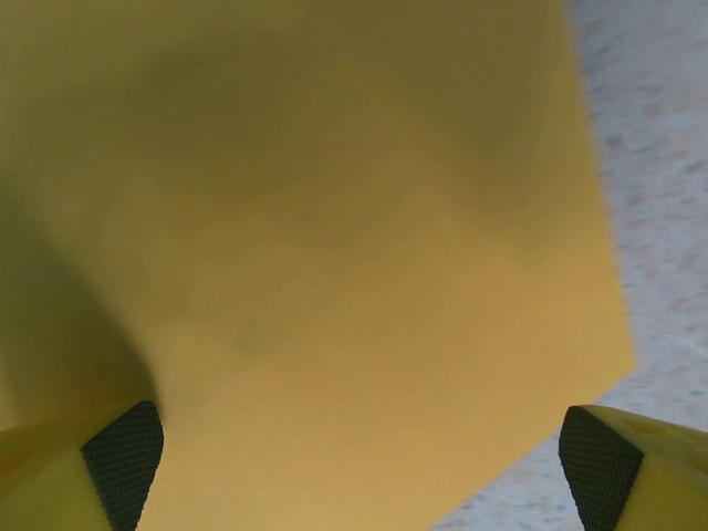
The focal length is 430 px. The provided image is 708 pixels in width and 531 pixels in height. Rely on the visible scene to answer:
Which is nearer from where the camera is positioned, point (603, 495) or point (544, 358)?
point (603, 495)

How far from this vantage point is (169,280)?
8.8cm

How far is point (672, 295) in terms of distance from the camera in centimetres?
15.0

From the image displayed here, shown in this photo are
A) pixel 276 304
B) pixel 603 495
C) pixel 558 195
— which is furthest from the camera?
pixel 558 195

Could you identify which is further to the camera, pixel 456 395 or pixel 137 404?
pixel 456 395

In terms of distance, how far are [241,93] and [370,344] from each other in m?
0.065

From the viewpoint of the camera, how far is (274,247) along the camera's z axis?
0.095 meters

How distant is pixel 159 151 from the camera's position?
3.20 inches

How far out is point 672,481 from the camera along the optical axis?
6.1cm

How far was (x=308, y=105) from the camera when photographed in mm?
89

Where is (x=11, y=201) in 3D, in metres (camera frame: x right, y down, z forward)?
(-0.060, -0.011, 0.075)

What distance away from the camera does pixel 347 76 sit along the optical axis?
90 millimetres

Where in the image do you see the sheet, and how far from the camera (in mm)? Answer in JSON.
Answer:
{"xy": [332, 254], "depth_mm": 100}

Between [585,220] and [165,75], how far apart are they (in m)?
0.115

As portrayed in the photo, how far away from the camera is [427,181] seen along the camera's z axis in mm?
104

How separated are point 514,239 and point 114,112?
99mm

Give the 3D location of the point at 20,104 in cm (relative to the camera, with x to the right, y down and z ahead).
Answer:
(-5.6, -2.7, 7.2)

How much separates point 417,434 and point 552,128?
0.092 m
